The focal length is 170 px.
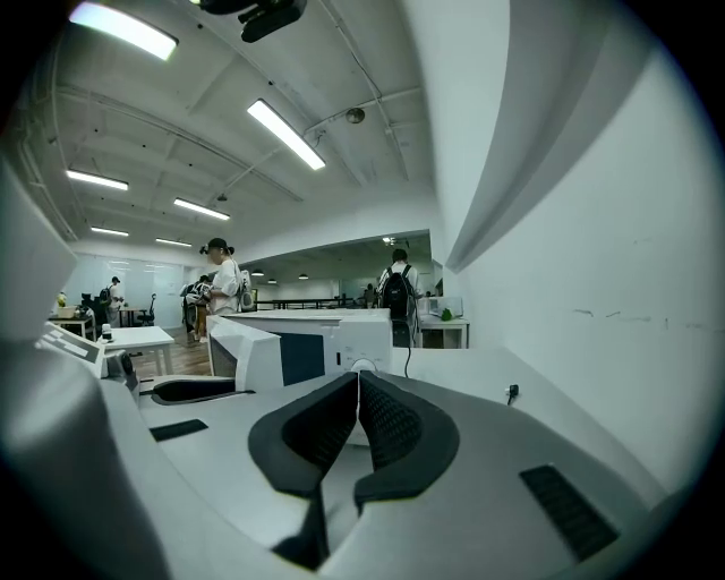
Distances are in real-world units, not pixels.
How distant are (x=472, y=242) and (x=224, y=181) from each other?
4545 millimetres

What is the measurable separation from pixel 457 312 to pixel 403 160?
2.32m

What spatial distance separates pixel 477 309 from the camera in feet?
4.40

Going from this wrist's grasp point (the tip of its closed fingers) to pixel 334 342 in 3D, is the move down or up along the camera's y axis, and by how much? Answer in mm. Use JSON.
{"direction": "down", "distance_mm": 48}

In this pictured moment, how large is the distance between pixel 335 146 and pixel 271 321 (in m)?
2.62

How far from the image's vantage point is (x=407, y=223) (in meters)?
2.73

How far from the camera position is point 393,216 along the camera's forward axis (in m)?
2.82

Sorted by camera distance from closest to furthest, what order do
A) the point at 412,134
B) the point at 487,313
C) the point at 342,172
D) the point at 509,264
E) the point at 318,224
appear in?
1. the point at 509,264
2. the point at 487,313
3. the point at 412,134
4. the point at 342,172
5. the point at 318,224

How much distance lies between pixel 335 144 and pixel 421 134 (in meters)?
1.15

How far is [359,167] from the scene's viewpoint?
2540 millimetres

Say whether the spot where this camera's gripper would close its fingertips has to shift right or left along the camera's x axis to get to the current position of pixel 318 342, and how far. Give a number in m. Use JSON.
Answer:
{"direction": "left", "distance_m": 0.073}

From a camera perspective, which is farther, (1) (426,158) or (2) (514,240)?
(1) (426,158)

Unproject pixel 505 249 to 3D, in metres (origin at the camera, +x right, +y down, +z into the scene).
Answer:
(0.745, -0.196, 0.713)

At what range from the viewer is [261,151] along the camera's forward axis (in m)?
2.10

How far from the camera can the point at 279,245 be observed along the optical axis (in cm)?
390.2

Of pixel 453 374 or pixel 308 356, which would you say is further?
pixel 453 374

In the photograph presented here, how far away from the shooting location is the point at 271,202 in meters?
3.75

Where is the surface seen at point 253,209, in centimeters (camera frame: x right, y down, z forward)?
(-290.2, -214.4, 397.7)

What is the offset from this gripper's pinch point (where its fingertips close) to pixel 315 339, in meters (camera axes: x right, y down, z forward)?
(-0.080, 0.047, 0.213)

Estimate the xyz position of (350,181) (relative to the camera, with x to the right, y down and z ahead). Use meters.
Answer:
(-0.189, -2.088, 3.057)

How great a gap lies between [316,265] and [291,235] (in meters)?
1.75

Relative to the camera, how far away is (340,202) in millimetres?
3246

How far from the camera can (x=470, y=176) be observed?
0.63 meters

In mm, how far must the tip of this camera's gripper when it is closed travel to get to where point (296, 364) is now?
286

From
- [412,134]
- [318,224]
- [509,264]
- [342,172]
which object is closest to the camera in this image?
[509,264]

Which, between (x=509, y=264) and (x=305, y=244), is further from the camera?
(x=305, y=244)

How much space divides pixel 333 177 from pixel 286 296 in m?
4.22
